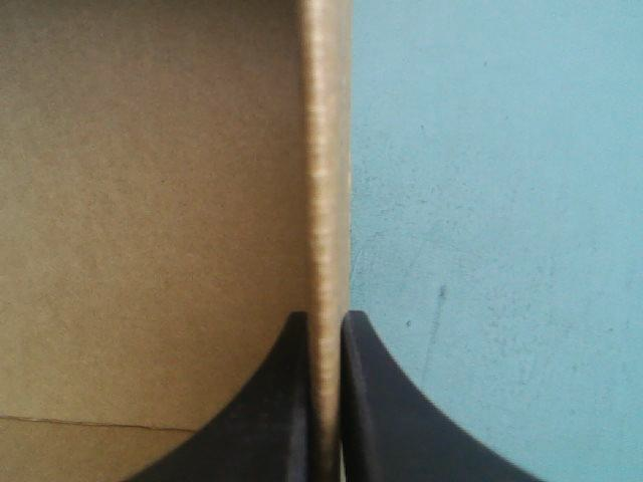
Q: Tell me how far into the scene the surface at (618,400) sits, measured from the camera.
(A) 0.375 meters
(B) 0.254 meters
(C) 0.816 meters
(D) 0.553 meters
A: (A)
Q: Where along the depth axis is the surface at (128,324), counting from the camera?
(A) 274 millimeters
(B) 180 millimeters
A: (B)
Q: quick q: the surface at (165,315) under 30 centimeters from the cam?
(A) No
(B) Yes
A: (B)
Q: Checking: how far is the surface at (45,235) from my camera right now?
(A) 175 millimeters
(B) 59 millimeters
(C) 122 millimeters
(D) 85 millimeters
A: (A)
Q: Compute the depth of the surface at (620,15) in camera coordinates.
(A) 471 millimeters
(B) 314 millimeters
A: (A)
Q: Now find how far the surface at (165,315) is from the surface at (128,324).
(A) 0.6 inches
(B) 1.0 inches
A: (A)
